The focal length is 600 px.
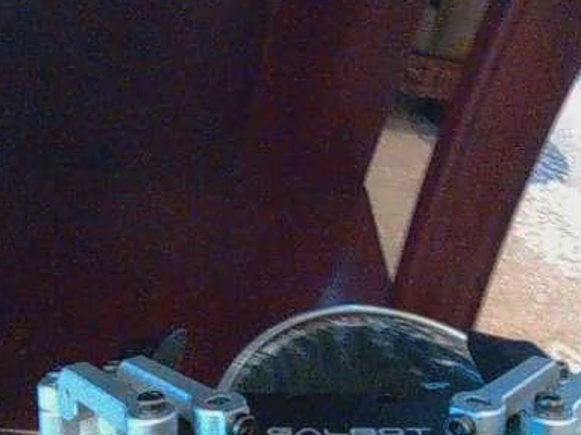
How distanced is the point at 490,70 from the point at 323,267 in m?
0.39

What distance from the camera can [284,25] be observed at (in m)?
0.70

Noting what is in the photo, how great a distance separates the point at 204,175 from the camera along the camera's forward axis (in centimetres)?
79.5

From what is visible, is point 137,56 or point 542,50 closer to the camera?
point 542,50

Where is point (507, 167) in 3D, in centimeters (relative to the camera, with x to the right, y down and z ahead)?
(15.5, -3.6, 41.9)

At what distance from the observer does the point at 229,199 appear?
0.79 m

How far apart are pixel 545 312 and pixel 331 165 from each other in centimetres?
37.6

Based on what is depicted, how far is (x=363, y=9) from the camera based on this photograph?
0.69m

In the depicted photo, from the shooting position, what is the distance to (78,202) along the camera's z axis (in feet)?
2.39

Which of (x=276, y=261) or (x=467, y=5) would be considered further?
(x=467, y=5)

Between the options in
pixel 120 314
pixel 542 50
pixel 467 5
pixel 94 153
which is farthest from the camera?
pixel 467 5

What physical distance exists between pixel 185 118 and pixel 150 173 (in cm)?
8.3

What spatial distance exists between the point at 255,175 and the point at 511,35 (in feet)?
1.56

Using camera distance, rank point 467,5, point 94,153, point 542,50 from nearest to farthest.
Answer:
point 542,50
point 94,153
point 467,5

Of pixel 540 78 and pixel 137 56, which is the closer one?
pixel 540 78

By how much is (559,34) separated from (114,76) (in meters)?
0.52

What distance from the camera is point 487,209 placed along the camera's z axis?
43.5 cm

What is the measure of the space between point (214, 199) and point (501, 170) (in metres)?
0.44

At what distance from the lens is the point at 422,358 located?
40.2cm

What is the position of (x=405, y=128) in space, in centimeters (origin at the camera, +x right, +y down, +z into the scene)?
(23.9, -18.5, 122.0)

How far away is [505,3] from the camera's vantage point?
36.2cm

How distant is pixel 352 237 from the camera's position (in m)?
0.79

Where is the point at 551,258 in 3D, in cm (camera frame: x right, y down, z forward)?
(42.8, 6.7, 96.3)
